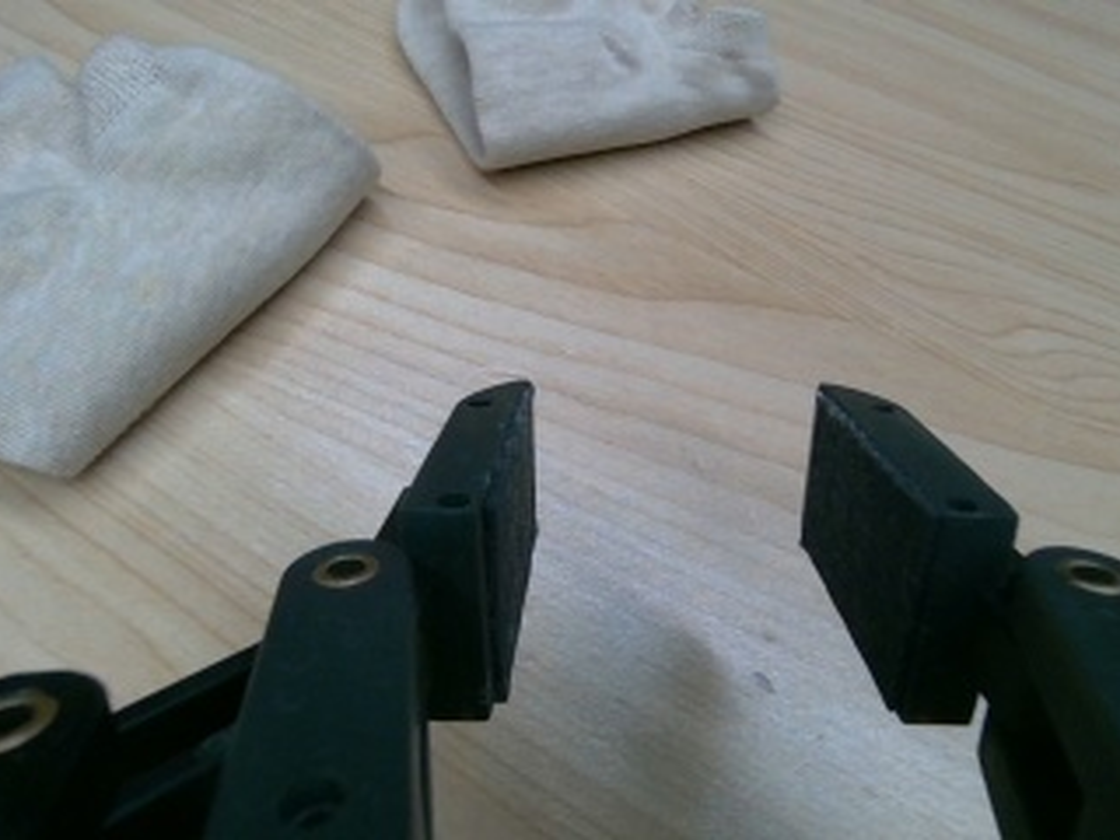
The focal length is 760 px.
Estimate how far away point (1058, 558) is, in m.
0.069
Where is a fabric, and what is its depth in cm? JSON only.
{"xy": [558, 78], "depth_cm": 17.5}
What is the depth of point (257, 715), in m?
0.052
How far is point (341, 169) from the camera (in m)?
0.157
